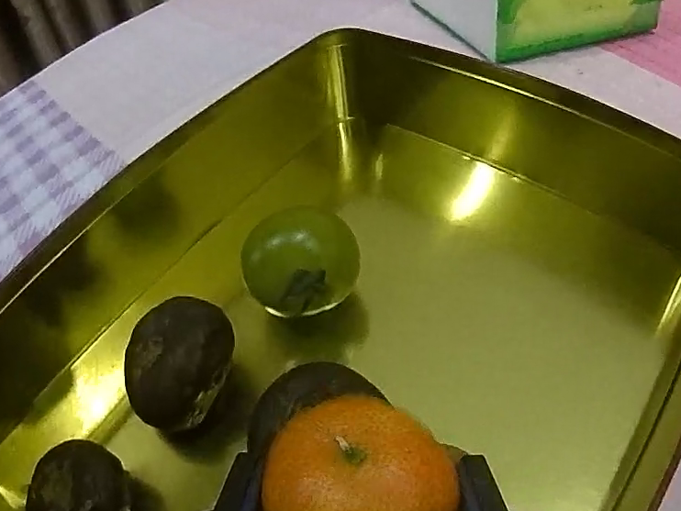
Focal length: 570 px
Operator: A robot reported the orange mandarin near x=360, y=504 as the more distant object compared with the green fruit near x=300, y=261. Was that report accurate?
Robot: No.
Operator: Printing this photo line by line beginning at the top, would the green fruit near x=300, y=261 start printing earlier than the orange mandarin near x=360, y=504?
Robot: Yes.
